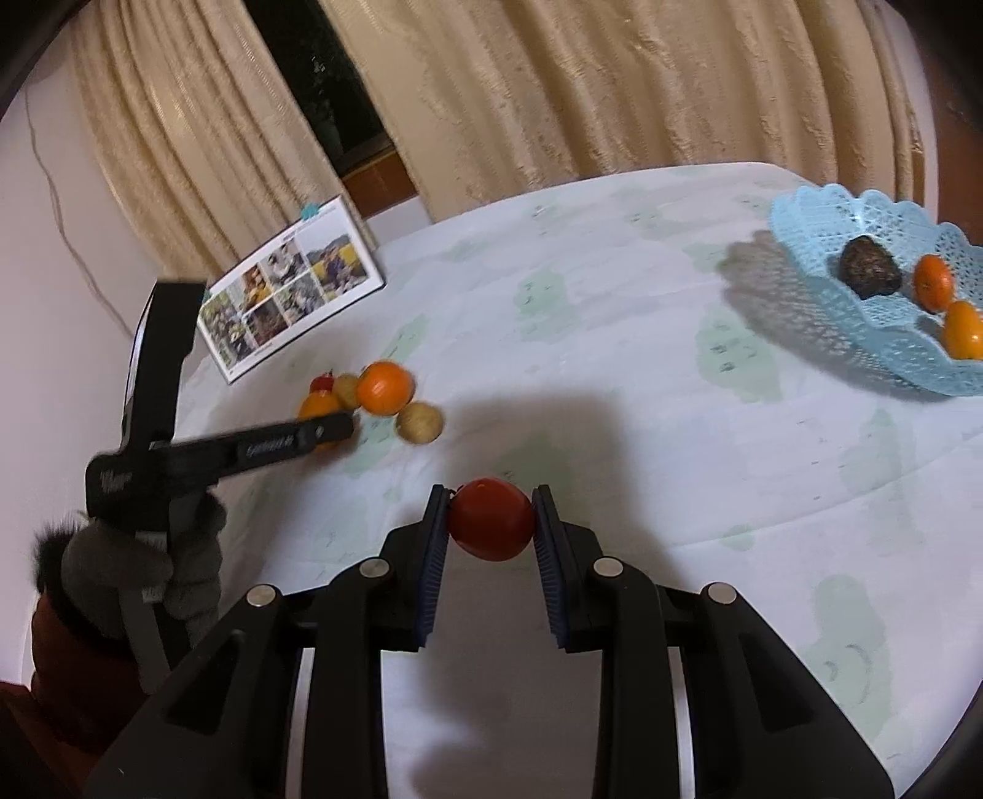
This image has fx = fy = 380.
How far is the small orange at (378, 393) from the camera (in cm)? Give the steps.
True size ≈ 3.7 cm
Edges: (364, 408), (403, 369)
Size in the image = √((403 - 364)² + (408 - 369)²) = 55 px
Depth = focal length · true size / size in the image = 380 · 3.7 / 55 = 25.6 cm
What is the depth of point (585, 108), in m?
0.472
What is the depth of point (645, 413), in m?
0.172
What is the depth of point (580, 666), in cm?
10.5
